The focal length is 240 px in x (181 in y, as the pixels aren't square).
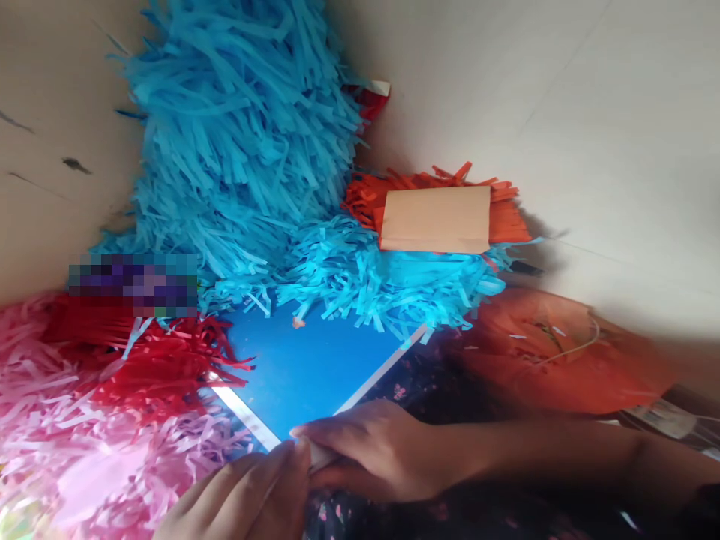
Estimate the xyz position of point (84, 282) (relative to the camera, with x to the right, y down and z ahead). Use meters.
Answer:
(-0.449, 0.027, 0.322)

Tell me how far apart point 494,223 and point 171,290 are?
1.920 feet

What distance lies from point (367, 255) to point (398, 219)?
0.11 meters

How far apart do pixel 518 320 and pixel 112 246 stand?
0.90 metres

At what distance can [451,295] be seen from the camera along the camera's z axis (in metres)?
0.39

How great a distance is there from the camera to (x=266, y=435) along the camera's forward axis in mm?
315

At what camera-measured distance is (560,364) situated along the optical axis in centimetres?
59.9

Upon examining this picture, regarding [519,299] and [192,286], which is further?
[519,299]

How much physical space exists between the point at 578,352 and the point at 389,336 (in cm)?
50.6

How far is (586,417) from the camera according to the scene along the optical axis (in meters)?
0.56

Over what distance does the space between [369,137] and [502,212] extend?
32.1cm

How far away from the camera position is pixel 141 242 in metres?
0.38

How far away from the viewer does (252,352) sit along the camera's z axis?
0.37 meters

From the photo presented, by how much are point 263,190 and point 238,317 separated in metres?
0.29

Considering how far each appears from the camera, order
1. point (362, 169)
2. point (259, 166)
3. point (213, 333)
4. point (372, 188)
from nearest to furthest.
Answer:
point (259, 166)
point (213, 333)
point (372, 188)
point (362, 169)

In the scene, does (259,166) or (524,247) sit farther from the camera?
(524,247)

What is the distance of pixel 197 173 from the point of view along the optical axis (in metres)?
0.30

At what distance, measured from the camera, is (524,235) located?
0.44 meters

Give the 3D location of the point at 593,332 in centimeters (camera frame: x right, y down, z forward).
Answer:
(51.5, 18.9, 62.1)

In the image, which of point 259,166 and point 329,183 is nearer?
point 259,166

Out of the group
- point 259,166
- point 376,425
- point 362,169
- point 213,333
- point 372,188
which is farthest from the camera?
point 362,169

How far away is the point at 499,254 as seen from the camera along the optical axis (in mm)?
424

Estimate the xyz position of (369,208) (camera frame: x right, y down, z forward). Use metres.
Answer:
(0.014, -0.163, 0.478)
